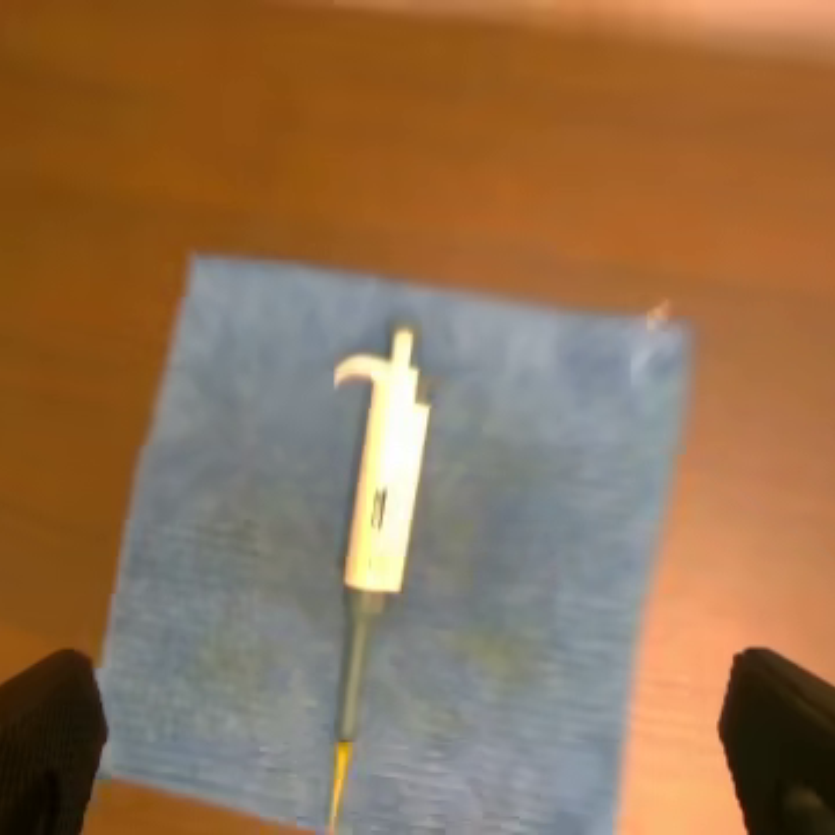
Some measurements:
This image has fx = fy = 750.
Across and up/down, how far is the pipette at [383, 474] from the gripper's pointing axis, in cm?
left by 2.3 centimetres and down by 13.4 centimetres
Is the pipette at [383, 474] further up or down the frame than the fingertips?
up
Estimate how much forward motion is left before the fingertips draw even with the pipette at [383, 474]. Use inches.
roughly 10.9 inches
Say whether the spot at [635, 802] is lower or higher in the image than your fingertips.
lower
